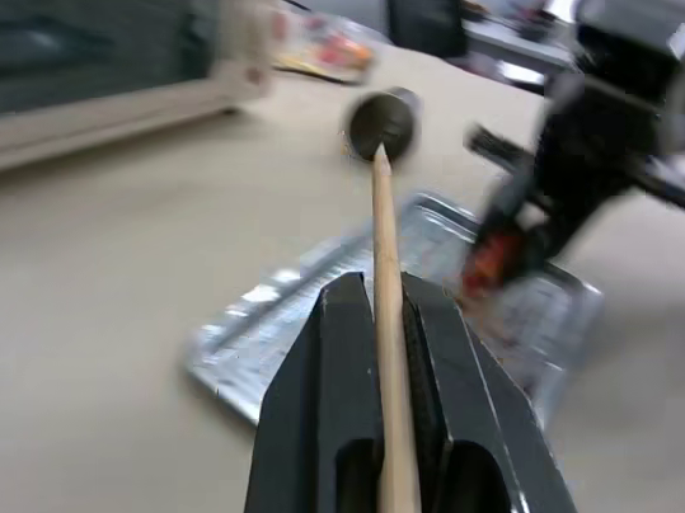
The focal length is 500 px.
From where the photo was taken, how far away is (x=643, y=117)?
0.208 m

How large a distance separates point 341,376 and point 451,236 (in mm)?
309

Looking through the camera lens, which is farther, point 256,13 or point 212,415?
point 256,13

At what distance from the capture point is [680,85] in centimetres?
20.3

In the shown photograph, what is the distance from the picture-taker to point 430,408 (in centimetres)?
6.3

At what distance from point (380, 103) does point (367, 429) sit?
0.412 meters

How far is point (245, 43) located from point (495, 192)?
11.01 inches

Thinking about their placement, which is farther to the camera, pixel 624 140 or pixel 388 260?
pixel 624 140

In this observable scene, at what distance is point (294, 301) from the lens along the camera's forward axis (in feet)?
0.900

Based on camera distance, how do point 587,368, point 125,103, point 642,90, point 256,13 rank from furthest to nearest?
point 256,13, point 125,103, point 587,368, point 642,90

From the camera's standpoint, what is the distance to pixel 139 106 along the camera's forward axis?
35.2 cm

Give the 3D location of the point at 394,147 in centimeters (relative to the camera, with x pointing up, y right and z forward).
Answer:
(9.7, 4.7, 44.9)

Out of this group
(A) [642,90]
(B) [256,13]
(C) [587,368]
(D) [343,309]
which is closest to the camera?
(D) [343,309]

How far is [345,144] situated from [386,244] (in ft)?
1.275

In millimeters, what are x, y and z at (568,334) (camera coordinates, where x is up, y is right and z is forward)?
(-46, 133, 294)

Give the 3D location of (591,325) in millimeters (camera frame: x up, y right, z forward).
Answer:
(-43, 154, 310)

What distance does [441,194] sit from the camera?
41.5 cm

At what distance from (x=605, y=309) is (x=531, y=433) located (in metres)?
0.304

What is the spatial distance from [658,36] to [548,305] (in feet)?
0.560

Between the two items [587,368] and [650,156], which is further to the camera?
[587,368]

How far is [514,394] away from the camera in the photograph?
6.6 centimetres

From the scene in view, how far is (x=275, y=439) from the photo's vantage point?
61mm

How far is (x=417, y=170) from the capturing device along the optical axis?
454 millimetres
